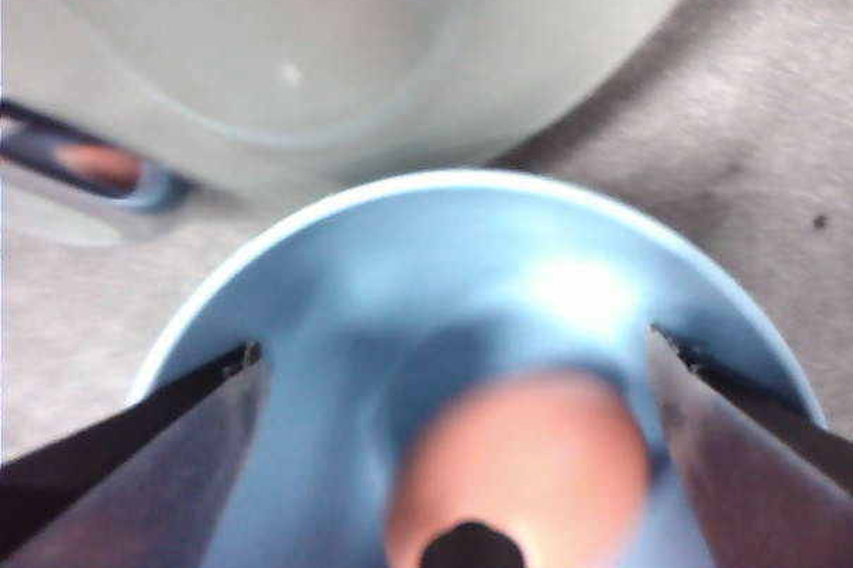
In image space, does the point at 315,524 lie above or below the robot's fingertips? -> below
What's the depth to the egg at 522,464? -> 5in
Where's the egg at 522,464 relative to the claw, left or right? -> right
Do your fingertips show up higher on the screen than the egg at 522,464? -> yes
